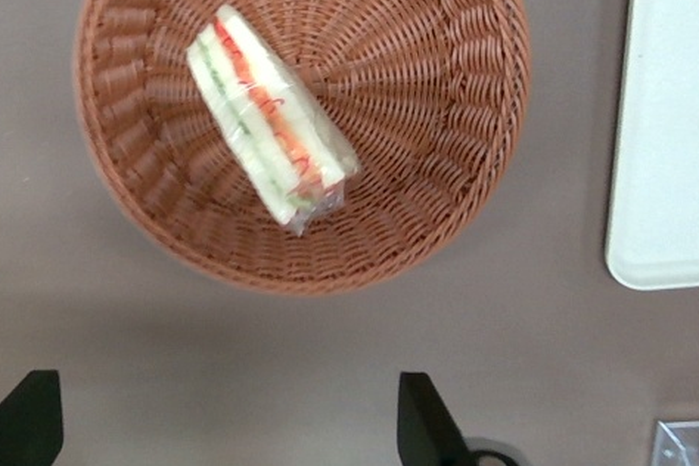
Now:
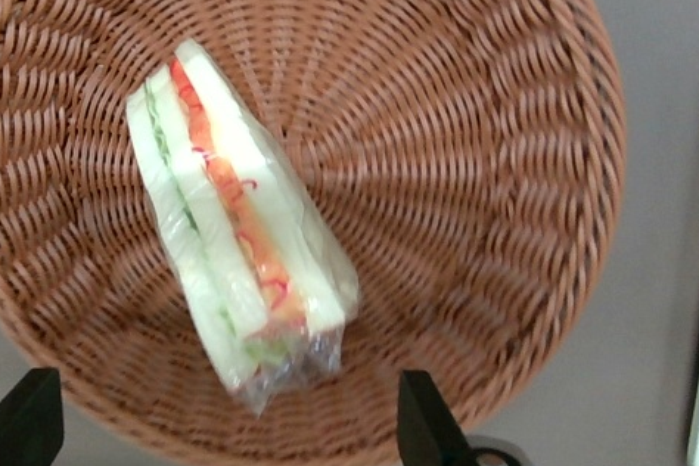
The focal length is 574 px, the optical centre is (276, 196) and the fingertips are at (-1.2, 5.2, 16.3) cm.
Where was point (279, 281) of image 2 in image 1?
[303, 159]
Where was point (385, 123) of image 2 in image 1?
[367, 44]
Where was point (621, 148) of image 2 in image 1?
[526, 47]
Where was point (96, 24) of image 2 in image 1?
out of view
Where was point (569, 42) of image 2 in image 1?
out of view
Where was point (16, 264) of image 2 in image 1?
[129, 171]
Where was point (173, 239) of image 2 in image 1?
[235, 141]
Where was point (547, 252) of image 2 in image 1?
[485, 123]
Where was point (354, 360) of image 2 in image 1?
[364, 213]
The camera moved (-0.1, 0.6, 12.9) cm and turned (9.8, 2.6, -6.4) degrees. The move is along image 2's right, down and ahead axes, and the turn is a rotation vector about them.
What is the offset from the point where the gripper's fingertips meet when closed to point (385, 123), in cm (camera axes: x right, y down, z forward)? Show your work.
In image 1: (367, 44)
Lens distortion: small
With the camera's turn undone = (367, 44) rotated by (-9.8, -2.6, 6.4) degrees = (349, 155)
Shift in x = 349 - 385 = -36 px
Pixels from centre = 349 - 276 = 73 px
Depth = (focal length * move right - pixels from centre * move ahead) / shift = (574 * (-0.1) - 73 * 12.9) / (-36) = (-57.4 - 941.7) / (-36) = -999.1 / (-36) = 27.8 cm
Right of the camera = (x - centre x) * depth / focal length = (385 - 276) * 27.8 / 574 = 5.3 cm
Down from the camera = (y - centre y) * depth / focal length = (123 - 196) * 27.8 / 574 = -3.5 cm
Offset = (right, down, depth) - fingertips = (5.3, -3.5, 27.8) - (-1.2, 5.2, 16.3) = (6.5, -8.7, 11.5) cm
Is that point where the fingertips would close? no
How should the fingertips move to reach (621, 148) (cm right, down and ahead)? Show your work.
In image 1: (526, 47)
Lens distortion: small
With the camera's turn undone = (526, 47) rotated by (-9.8, -2.6, 6.4) degrees = (499, 176)
Shift in x = 499 - 621 = -122 px
Pixels from centre = 499 - 276 = 223 px
Depth = (focal length * move right - pixels from centre * move ahead) / shift = (574 * (-0.1) - 223 * 12.9) / (-122) = (-57.4 - 2876.7) / (-122) = -2934.1 / (-122) = 24.1 cm
Right of the camera = (x - centre x) * depth / focal length = (621 - 276) * 24.1 / 574 = 14.5 cm
Down from the camera = (y - centre y) * depth / focal length = (148 - 196) * 24.1 / 574 = -2.0 cm
Offset = (right, down, depth) - fingertips = (14.5, -2.0, 24.1) - (-1.2, 5.2, 16.3) = (15.7, -7.2, 7.8) cm
Is that point where the fingertips would close? no
